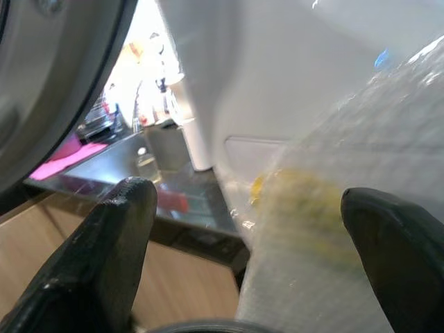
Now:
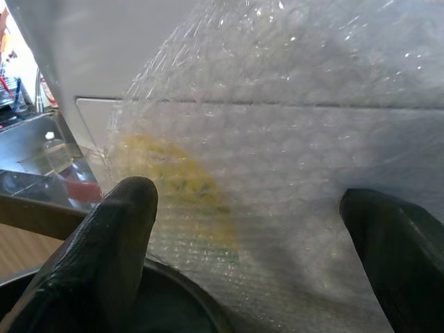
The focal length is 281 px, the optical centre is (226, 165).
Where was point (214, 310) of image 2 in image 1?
out of view
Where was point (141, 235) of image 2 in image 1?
on the gripper
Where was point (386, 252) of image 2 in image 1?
on the gripper
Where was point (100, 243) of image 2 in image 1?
on the gripper
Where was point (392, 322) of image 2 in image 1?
on the gripper
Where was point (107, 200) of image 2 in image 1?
on the gripper
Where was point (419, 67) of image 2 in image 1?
out of view
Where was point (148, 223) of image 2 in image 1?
on the gripper
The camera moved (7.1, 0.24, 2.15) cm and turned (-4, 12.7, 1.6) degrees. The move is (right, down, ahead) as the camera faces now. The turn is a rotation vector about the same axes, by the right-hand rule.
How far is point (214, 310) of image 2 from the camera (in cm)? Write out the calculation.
Match in image 1: out of view, so can't triangulate
Depth by eye ≈ 19.7 cm
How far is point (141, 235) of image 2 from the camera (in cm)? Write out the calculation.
Match in image 1: it moves with the camera, so can't triangulate
Depth by eye ≈ 7.8 cm
